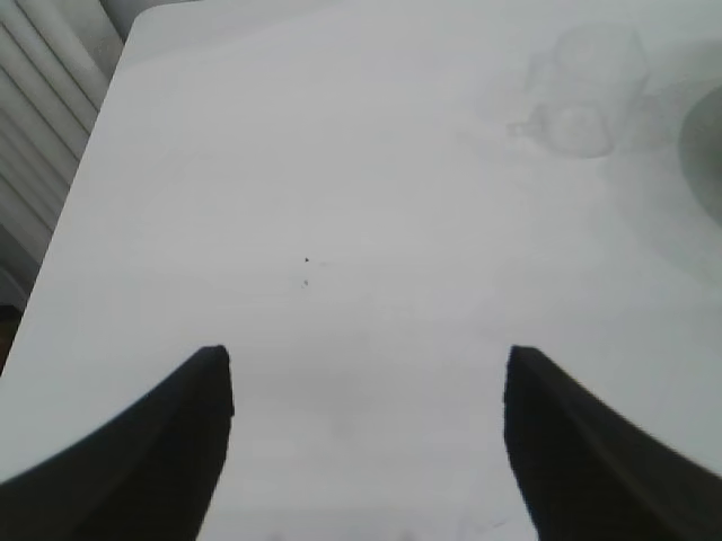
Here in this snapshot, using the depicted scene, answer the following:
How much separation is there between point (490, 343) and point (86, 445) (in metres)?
0.31

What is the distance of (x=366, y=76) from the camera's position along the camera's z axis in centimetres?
52.4

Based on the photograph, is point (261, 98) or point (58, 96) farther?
point (58, 96)

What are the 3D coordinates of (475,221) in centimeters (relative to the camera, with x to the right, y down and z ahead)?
(7.7, -2.5, 42.2)

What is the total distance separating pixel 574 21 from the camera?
0.54 meters

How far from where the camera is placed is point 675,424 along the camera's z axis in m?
0.33

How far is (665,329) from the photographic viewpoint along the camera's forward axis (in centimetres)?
36.2

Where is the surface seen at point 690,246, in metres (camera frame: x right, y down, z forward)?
(0.217, -0.006, 0.394)

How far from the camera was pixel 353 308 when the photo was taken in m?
0.39

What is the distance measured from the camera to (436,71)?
52.0 cm

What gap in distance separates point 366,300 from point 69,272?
22.3cm

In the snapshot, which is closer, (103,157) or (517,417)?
(517,417)

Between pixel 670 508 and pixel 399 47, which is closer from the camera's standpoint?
pixel 670 508

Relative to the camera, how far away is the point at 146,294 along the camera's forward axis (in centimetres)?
41.2

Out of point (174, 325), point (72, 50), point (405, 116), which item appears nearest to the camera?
point (174, 325)

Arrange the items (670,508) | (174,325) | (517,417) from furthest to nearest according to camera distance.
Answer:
(174,325), (517,417), (670,508)

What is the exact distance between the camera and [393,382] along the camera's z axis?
357mm

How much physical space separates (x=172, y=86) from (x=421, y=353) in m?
0.36

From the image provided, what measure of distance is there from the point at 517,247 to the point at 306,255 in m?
0.15

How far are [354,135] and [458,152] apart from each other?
0.286 feet

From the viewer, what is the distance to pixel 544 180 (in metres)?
0.44

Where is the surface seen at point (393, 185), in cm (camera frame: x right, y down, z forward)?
(1.9, -5.4, 44.9)

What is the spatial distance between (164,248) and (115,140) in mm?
141
